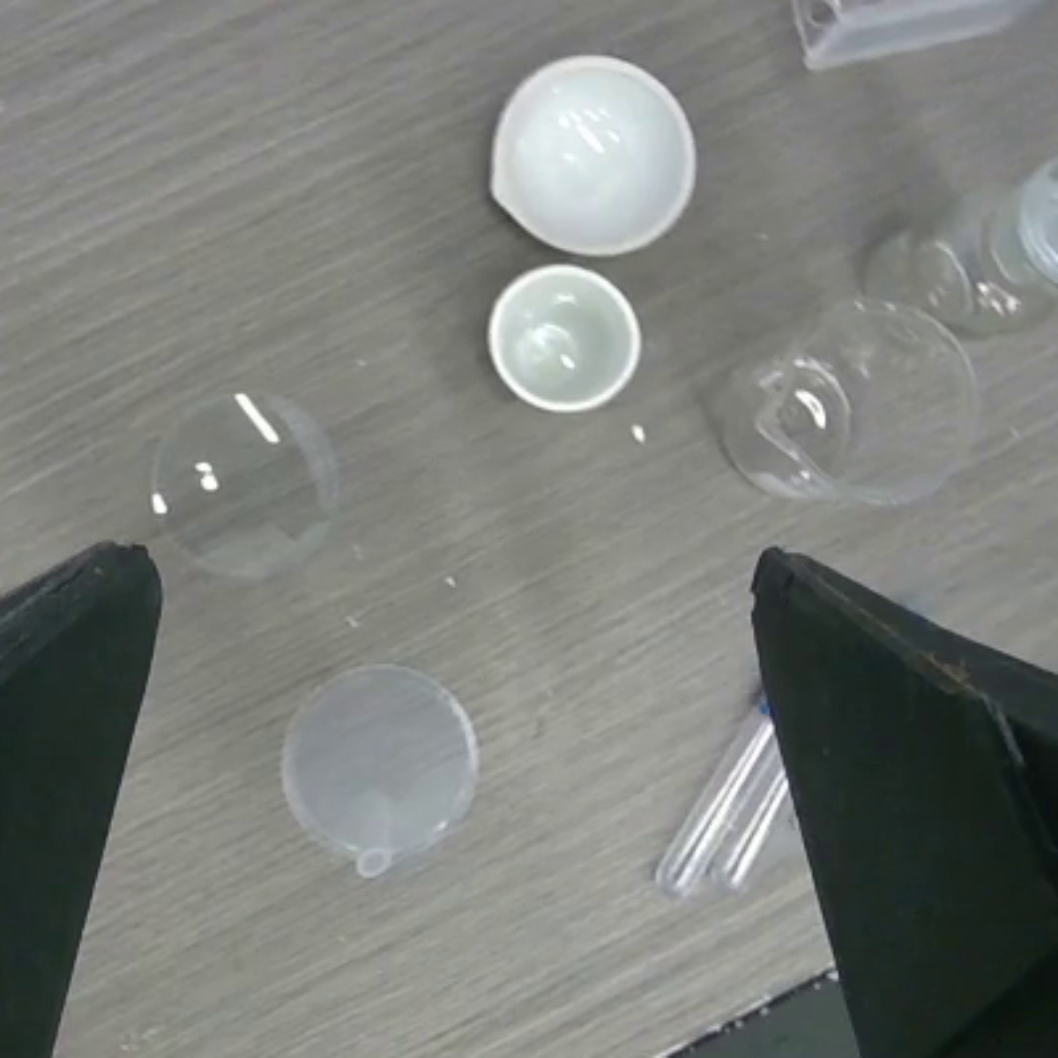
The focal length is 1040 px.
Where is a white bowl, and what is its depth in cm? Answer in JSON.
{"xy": [593, 149], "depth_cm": 34.0}
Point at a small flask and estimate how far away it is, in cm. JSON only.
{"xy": [1046, 242], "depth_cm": 27.5}
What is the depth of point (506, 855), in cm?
34.1
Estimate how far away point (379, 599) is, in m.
0.34
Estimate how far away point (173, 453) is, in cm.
34.0
